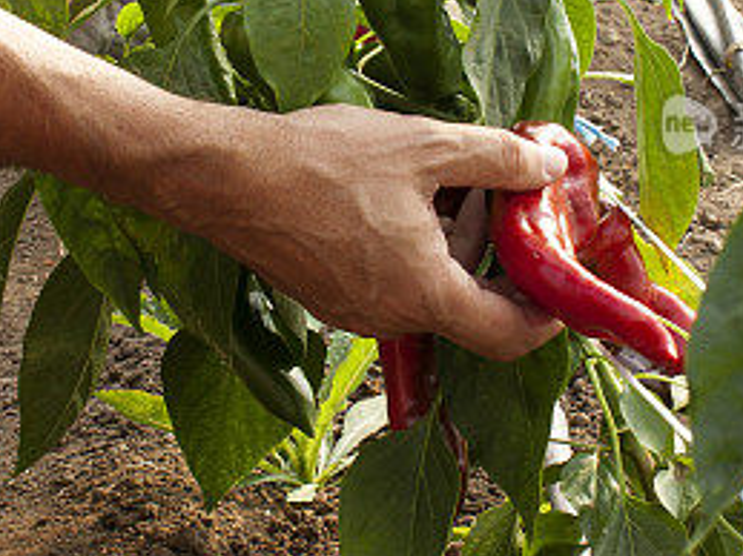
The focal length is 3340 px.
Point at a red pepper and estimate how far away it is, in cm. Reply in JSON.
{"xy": [560, 265], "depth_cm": 177.1}
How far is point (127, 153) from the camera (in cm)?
185.0
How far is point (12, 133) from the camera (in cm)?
187.7
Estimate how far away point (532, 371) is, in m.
1.863
